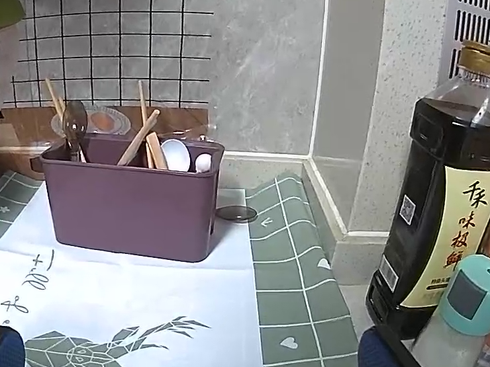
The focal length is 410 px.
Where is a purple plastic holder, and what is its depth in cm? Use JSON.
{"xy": [133, 207], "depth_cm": 42.1}
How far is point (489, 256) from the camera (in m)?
0.271
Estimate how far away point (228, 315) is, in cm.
37.2
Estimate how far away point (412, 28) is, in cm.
29.3
